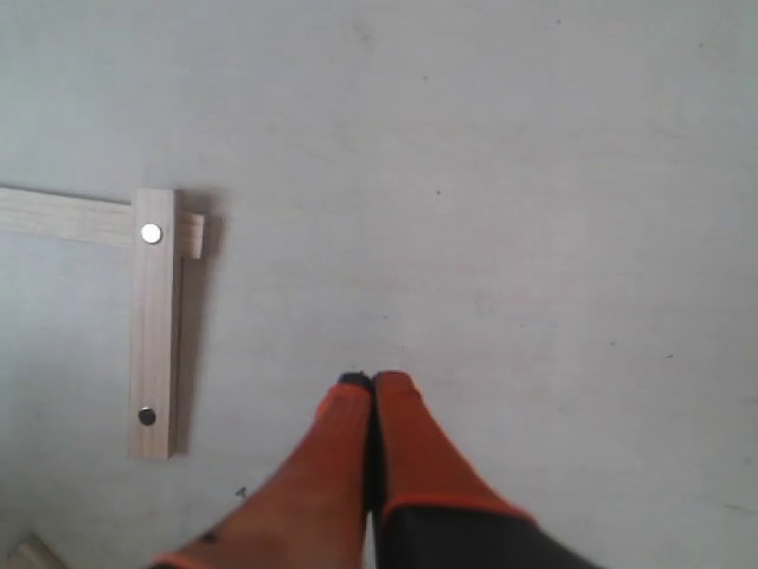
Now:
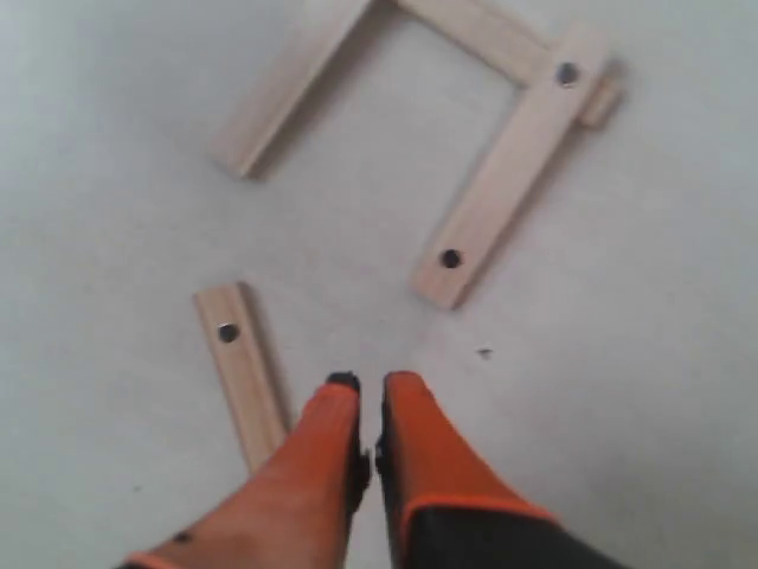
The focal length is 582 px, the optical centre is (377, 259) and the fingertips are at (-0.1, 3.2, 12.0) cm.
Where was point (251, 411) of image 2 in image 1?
out of view
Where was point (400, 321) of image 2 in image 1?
[145, 487]
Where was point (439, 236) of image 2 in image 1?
[129, 404]
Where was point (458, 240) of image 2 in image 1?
[143, 398]
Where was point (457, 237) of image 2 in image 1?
[142, 396]
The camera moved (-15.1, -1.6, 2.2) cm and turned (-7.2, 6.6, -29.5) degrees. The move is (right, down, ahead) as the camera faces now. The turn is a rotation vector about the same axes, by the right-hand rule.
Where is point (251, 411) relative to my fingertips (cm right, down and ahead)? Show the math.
Same point in image 1: out of view, so can't triangulate
Depth by eye ≈ 21.7 cm
Right of the camera = (x - centre x) * depth / focal length = (251 - 377) * 21.7 / 582 = -4.7 cm
Down from the camera = (y - centre y) * depth / focal length = (411 - 259) * 21.7 / 582 = 5.7 cm
Offset = (right, down, depth) - fingertips = (-4.7, 5.7, 21.7) - (-0.1, 3.2, 12.0) = (-4.6, 2.5, 9.7) cm
Is that point where the fingertips would close? no
